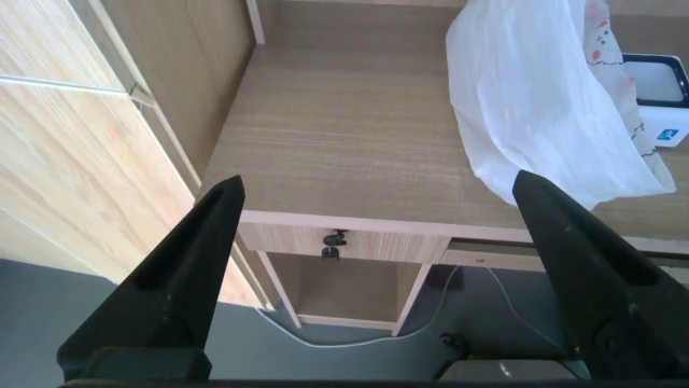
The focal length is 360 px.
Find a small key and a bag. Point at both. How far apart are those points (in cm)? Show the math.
Small key: pixel (335, 243), depth ≈ 44.5 cm
Bag: pixel (538, 97), depth ≈ 35.1 cm
Offset across the image ≈ 25.6 cm
Depth offset = 44.5 - 35.1 = 9.4 cm
Straight-line distance = √(offset across the image² + depth offset²) = √(25.6² + 9.4²) = 27.3 cm
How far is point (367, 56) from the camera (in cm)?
57.4
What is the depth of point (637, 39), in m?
0.622
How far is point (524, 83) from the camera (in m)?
0.361
